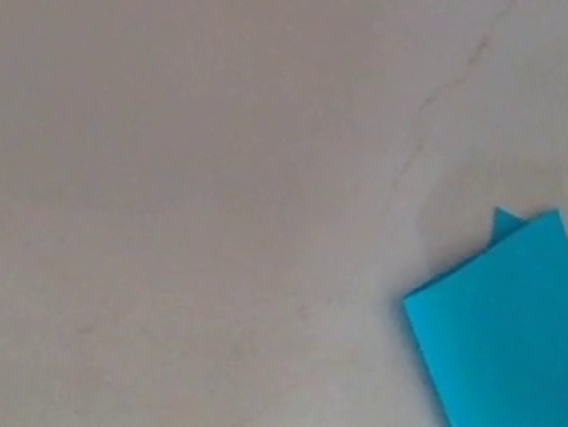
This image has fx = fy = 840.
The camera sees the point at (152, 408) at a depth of 237 mm.
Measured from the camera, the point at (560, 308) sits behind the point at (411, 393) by 46 mm.
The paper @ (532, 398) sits 317 mm from the camera.
